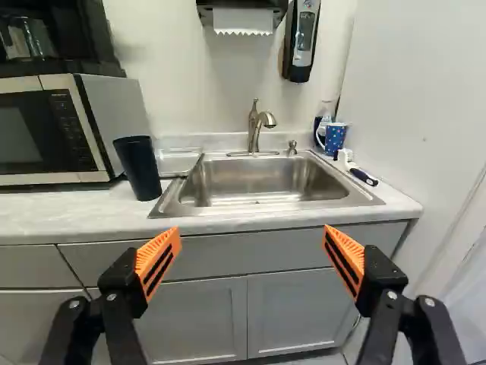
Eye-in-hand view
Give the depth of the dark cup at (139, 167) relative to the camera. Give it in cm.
Somewhere near 48.1 cm.
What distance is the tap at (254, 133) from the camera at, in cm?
That's 81.5 cm.
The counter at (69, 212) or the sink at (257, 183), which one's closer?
The counter, it seems.
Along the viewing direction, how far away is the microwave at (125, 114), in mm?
650 mm, roughly.
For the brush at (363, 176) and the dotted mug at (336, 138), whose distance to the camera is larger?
The more distant is the dotted mug.
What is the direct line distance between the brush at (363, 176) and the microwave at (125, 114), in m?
I'd say 0.869 m.
